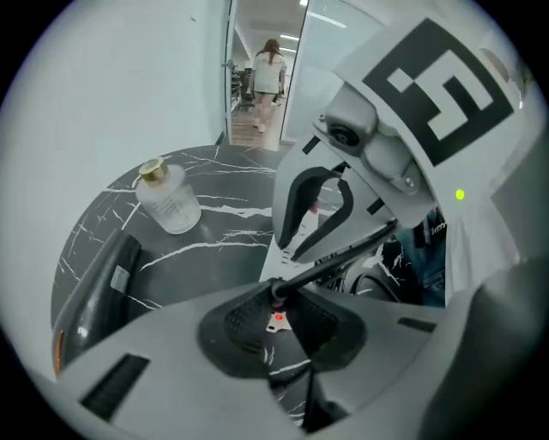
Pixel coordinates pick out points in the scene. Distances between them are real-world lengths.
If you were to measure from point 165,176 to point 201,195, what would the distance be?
9.7cm

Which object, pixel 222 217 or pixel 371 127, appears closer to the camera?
pixel 371 127

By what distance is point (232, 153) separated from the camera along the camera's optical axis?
11.95 inches

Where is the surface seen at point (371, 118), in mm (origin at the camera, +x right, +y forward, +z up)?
(72, 66, 76)

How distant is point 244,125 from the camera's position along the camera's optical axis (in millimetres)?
2230

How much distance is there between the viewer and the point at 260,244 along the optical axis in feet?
0.598

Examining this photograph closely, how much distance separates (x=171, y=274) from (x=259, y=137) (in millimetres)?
2433

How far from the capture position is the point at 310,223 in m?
0.179

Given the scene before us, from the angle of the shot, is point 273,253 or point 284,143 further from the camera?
point 284,143

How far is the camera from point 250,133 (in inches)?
80.61

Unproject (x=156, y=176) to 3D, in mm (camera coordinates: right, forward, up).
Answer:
(-129, 110, 49)

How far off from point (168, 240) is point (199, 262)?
64 millimetres

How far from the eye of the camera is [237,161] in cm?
28.6

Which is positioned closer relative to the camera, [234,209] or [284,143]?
[234,209]

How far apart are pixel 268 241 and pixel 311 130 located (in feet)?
0.487

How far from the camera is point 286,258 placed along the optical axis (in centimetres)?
14.8

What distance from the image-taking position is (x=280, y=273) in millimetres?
144

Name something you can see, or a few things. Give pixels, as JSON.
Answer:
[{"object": "person", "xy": [268, 74]}]
